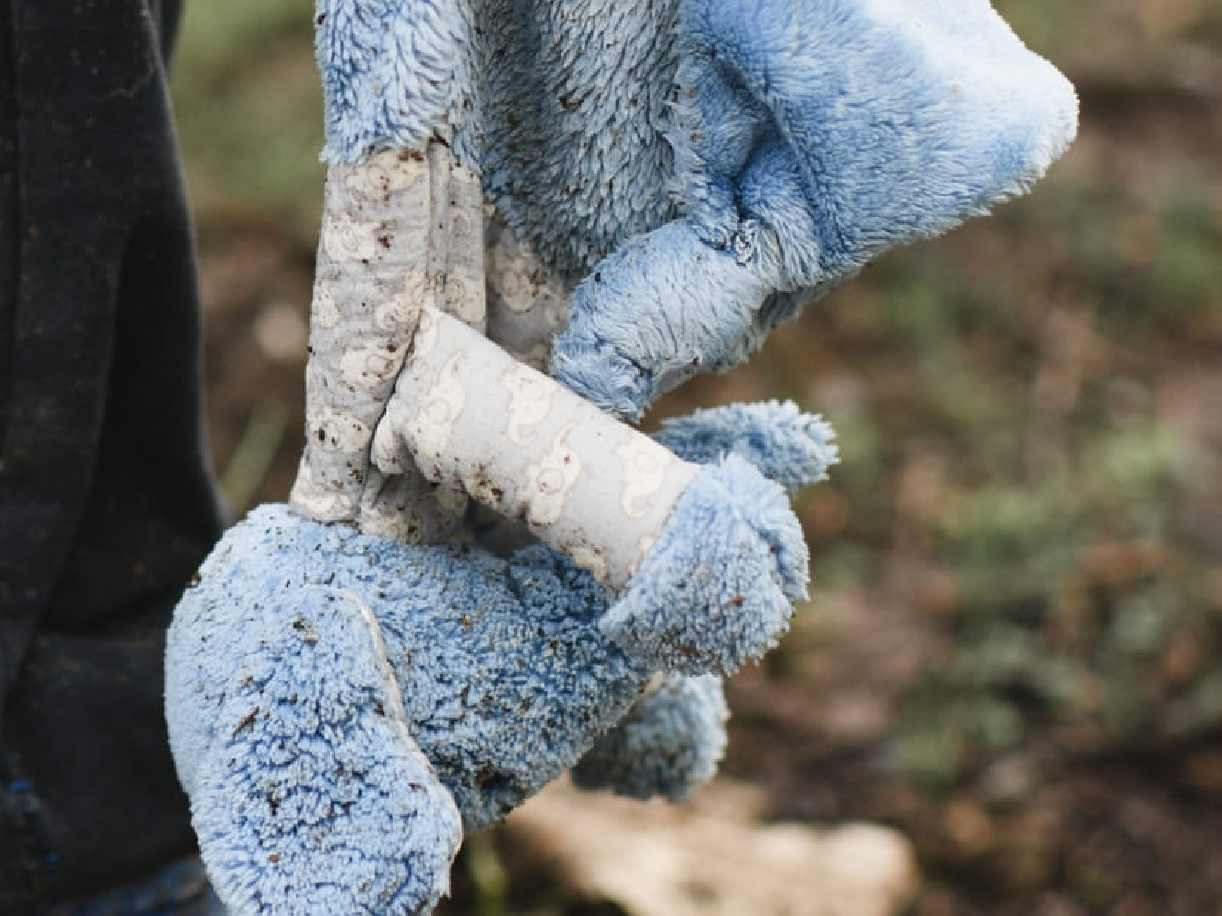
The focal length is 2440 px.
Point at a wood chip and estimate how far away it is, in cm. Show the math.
Position in the image: (723, 869)
Endpoints: (510, 826), (910, 897)
Size in the image = sqrt((910 - 510)^2 + (897 - 826)^2) = 406 px
Real size ≈ 14.0 cm
Depth = focal length * real size / size in the image = 2440 * 14.0 / 406 = 84.1 cm
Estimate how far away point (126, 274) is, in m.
0.557
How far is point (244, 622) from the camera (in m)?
0.487
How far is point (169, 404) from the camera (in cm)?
57.8
